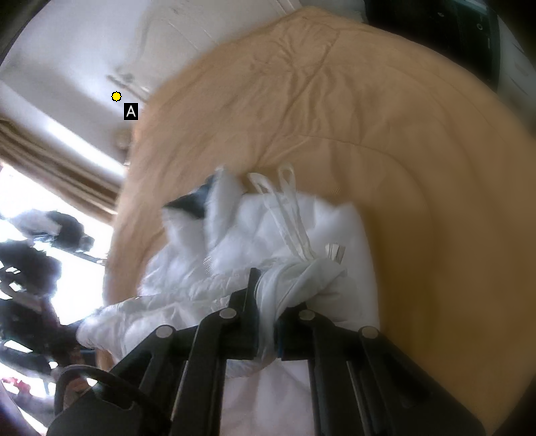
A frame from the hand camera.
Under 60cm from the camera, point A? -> No.
